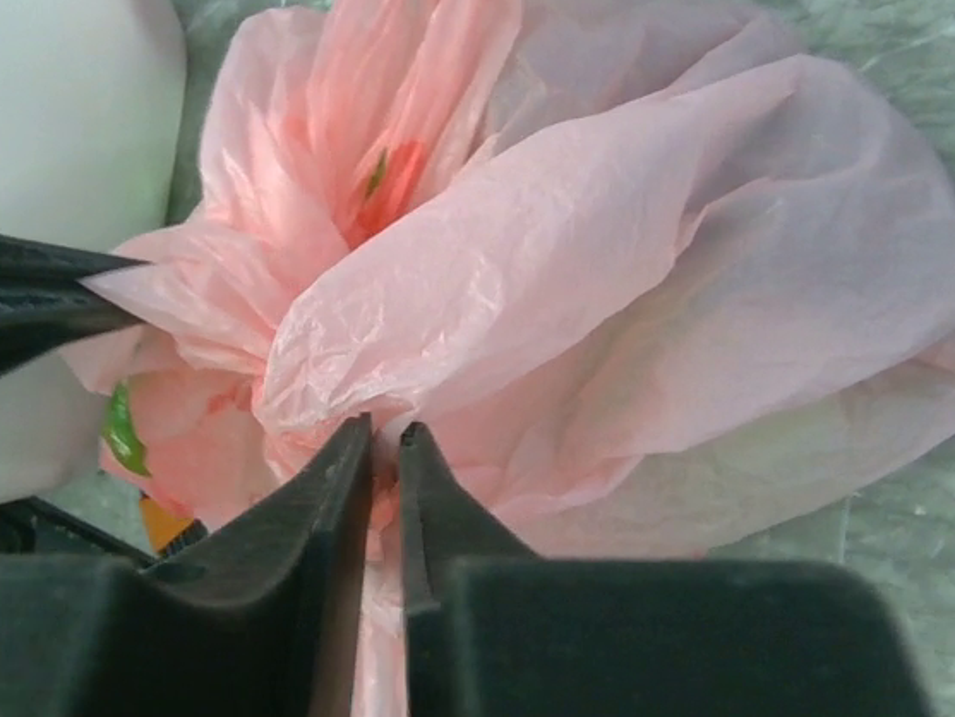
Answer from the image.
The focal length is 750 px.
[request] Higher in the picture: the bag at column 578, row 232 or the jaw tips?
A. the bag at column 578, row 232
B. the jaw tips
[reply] A
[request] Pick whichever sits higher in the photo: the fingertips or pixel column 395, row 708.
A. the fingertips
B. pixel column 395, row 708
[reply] A
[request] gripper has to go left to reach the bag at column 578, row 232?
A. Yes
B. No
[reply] B
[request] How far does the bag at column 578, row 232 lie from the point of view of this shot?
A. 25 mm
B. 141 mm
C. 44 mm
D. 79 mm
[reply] B
